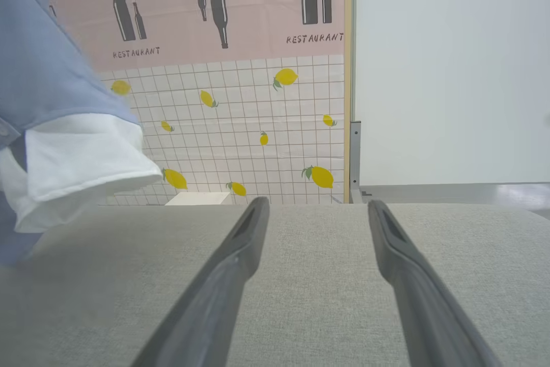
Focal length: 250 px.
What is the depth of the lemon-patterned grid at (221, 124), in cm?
91.4
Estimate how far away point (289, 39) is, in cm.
76.4
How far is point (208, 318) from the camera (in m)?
0.06
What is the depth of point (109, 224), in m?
0.41
